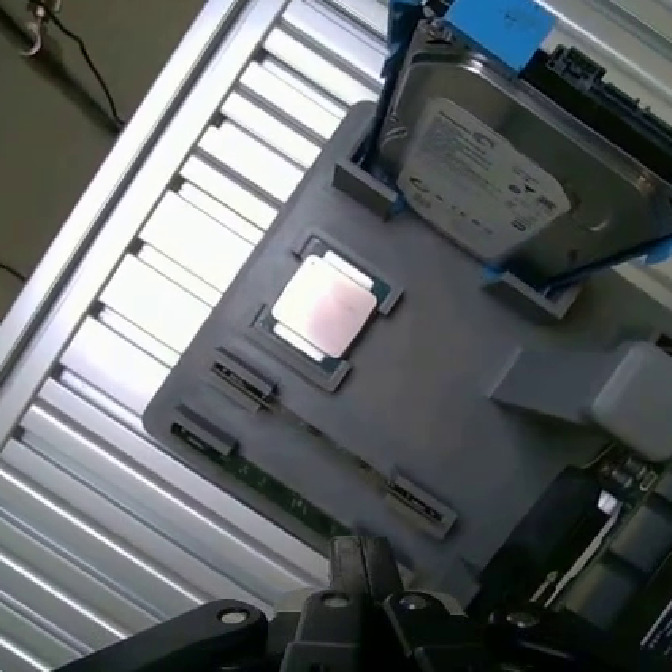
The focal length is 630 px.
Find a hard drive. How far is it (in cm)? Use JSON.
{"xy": [541, 168], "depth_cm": 20.0}
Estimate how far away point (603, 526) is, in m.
0.250
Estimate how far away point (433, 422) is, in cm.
32.3
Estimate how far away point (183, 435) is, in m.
0.305
